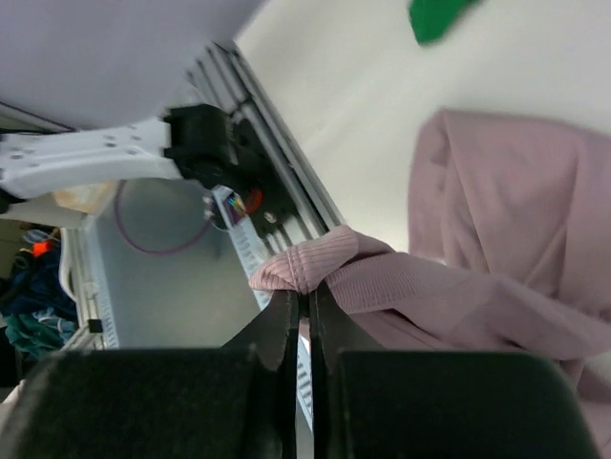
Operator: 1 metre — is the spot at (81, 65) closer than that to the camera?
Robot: Yes.
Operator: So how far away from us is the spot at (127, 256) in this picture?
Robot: 0.729 metres.
